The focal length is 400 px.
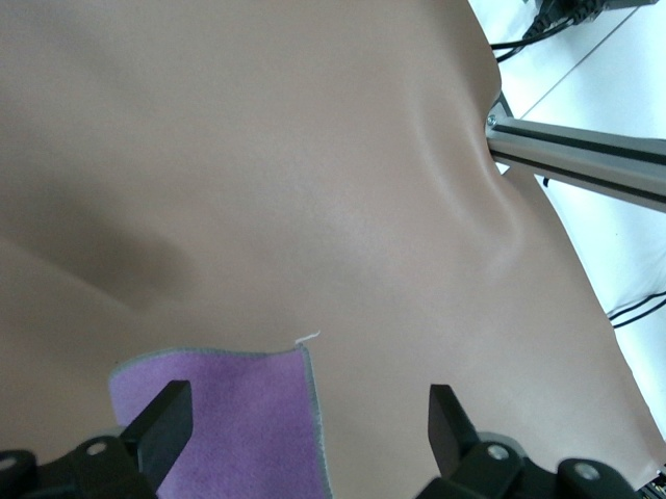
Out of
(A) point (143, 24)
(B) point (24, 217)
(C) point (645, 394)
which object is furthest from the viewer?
(C) point (645, 394)

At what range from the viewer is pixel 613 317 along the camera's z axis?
0.716 metres

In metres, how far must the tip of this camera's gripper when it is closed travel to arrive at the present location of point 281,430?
0.060

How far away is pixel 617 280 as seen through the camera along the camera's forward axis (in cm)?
67.5

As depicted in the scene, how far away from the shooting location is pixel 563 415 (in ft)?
2.556

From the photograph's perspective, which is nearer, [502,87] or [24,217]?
[24,217]

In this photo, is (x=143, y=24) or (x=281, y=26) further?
(x=281, y=26)

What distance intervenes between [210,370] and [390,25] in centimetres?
34.3

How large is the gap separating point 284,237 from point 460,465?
1.120ft

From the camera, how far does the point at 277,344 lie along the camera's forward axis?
18.59 inches

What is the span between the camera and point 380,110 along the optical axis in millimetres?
408

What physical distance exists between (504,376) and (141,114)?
0.633m

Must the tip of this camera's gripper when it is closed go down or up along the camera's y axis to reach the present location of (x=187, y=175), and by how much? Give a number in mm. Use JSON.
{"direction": "up", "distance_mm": 134}

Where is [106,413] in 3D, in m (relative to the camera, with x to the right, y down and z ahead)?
(-0.246, 0.171, 0.428)

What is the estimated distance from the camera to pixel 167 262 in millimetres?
389

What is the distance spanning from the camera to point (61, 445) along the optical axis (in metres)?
0.423

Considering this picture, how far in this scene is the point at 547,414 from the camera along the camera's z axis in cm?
75.6

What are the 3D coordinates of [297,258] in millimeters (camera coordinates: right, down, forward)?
(-42, 5, 438)

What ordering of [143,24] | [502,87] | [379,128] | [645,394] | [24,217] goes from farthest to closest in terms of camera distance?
[645,394]
[502,87]
[379,128]
[24,217]
[143,24]

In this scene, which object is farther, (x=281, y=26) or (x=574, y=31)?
(x=574, y=31)

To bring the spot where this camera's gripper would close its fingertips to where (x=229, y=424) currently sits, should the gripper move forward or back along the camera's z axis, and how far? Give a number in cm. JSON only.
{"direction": "forward", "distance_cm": 5.1}

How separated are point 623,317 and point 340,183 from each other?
2.074 ft

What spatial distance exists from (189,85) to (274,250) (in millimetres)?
173

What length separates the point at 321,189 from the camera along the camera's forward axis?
0.417 m

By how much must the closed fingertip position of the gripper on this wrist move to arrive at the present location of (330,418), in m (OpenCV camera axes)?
(0.002, 0.163, 0.386)

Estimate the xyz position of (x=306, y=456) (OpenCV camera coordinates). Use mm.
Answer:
(-15, 103, 203)

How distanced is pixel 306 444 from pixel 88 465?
0.416ft
